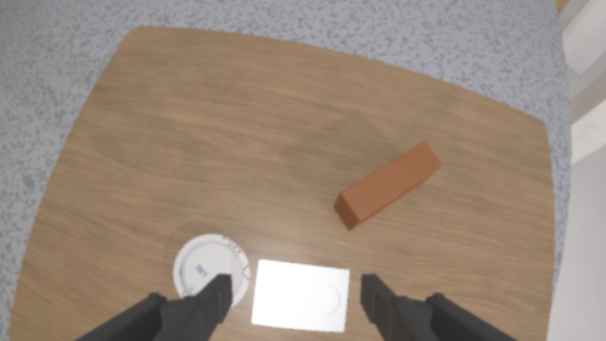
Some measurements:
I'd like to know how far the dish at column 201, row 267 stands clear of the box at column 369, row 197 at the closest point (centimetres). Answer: 8
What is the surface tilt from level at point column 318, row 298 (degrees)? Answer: 0
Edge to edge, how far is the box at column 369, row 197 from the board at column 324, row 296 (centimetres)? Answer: 3
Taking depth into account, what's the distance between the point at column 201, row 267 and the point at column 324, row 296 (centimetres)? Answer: 10
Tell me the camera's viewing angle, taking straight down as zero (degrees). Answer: 22
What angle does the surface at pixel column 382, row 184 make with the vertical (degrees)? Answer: 90
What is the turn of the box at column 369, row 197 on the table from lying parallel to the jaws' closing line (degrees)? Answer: 32
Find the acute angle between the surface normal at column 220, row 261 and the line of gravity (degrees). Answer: 0
